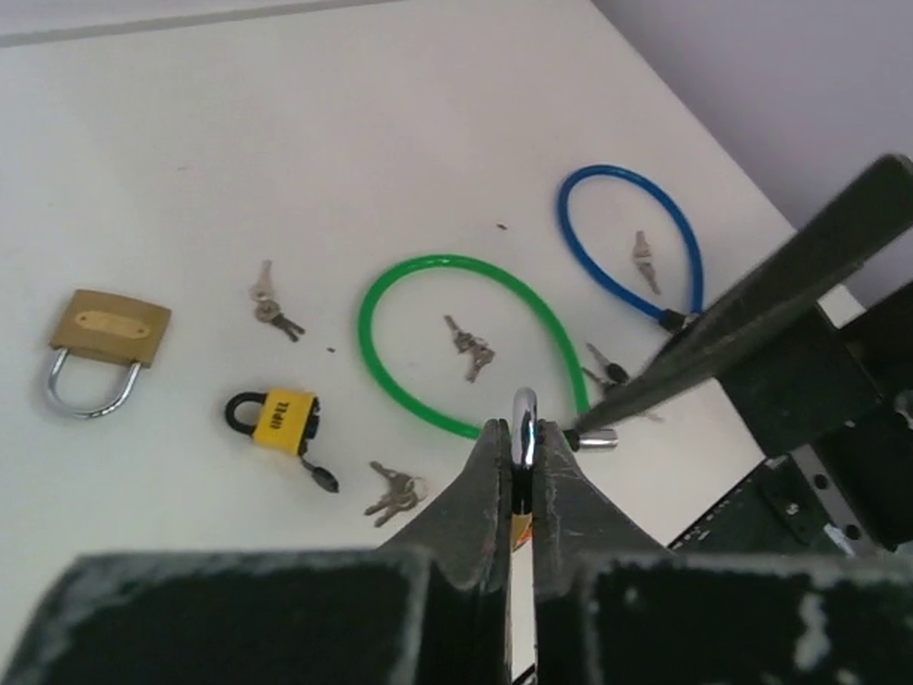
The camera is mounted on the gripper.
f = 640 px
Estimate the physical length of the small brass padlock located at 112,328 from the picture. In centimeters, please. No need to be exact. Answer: 10 centimetres
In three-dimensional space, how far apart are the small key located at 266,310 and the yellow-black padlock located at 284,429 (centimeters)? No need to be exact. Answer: 12 centimetres
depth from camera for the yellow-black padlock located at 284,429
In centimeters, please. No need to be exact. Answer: 48 centimetres
